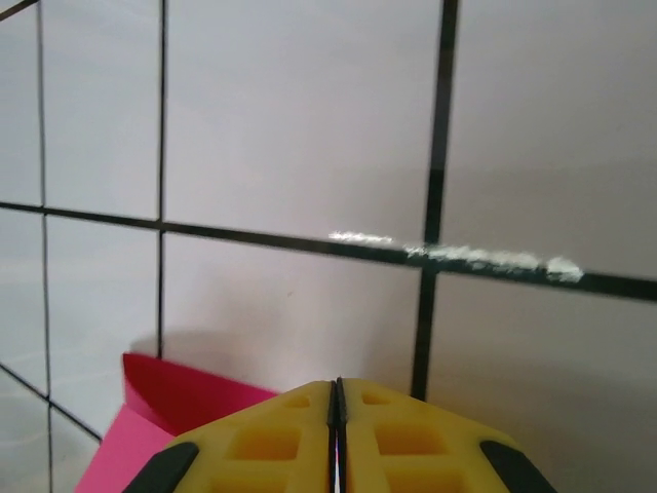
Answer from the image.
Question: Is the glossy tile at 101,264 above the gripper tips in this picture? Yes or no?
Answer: Yes.

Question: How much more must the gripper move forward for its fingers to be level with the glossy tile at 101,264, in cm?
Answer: 8.1

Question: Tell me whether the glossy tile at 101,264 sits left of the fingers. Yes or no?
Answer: Yes.

